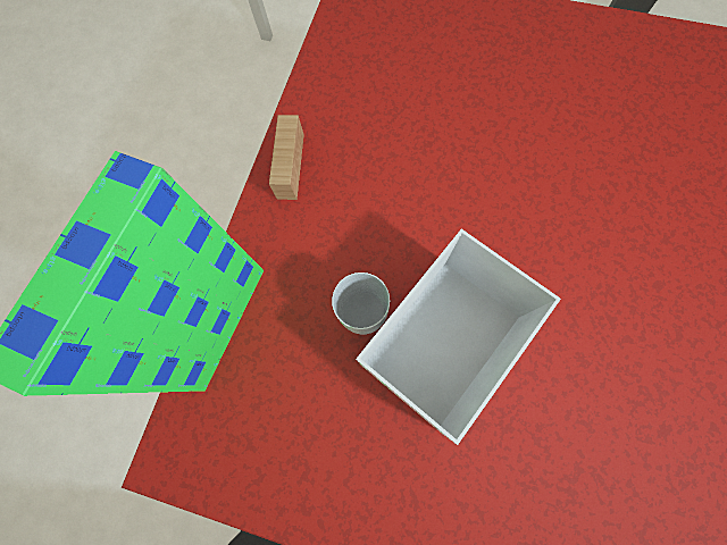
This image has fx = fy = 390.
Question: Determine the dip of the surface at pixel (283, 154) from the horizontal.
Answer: 0 degrees.

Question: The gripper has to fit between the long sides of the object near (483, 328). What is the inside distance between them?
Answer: 10.2 cm.

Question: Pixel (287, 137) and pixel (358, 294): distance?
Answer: 21.0 cm.

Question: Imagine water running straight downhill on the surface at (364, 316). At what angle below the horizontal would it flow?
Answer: 0 degrees.

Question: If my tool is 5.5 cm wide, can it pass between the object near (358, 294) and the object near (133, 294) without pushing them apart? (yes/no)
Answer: Yes.

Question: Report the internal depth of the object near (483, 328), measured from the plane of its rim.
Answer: 9.7 cm.

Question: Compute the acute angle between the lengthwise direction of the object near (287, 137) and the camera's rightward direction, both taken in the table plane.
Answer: 87 degrees.

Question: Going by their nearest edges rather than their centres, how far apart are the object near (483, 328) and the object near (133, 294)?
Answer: 15.0 cm.

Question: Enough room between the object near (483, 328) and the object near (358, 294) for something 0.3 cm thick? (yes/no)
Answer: Yes.

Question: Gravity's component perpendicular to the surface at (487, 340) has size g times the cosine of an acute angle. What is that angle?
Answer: 0 degrees.

